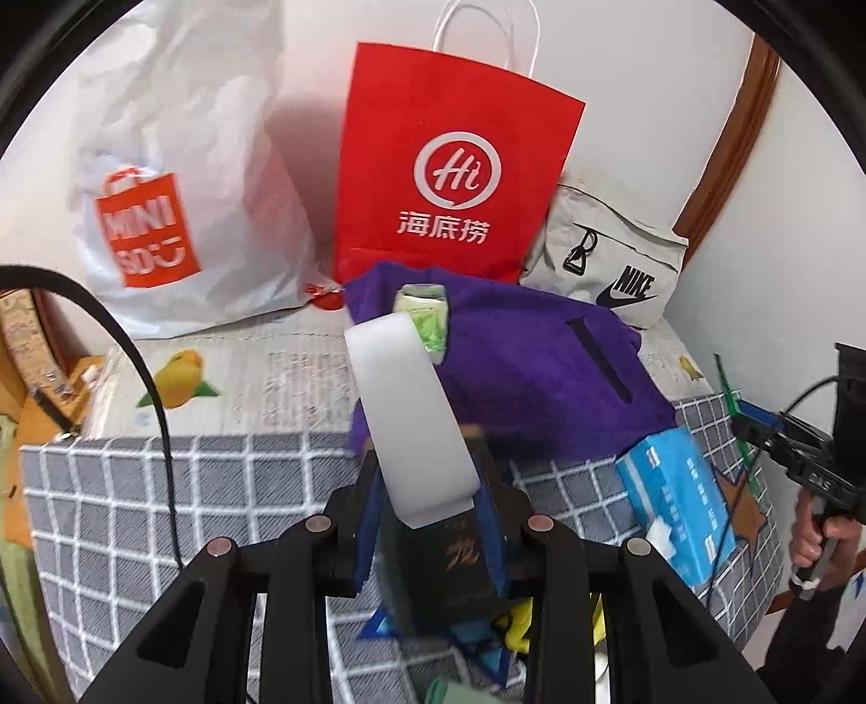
Operator: Is the breadth of the white foam block smaller than 5cm? Yes or no?
Robot: yes
Operator: Check the length of the white foam block.
Robot: 7.4cm
Operator: I'd like the distance from the camera to the white foam block.
Robot: 10.1cm
